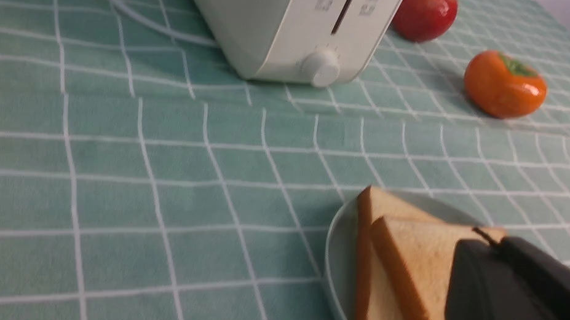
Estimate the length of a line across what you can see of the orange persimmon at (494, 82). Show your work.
Actual size ≈ 8.4 cm
Edge pixels: (466, 68), (539, 105)
Size in pixels = sqrt((539 - 466)^2 + (105 - 68)^2) = 82 px
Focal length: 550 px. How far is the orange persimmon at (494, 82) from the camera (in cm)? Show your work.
Depth = focal length * actual size / size in pixels = 550 * 8.4 / 82 = 56.3 cm
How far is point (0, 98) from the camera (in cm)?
35.0
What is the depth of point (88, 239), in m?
0.305
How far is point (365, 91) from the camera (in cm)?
53.4
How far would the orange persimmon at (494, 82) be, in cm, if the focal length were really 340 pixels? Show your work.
Depth = focal length * actual size / size in pixels = 340 * 8.4 / 82 = 34.8 cm
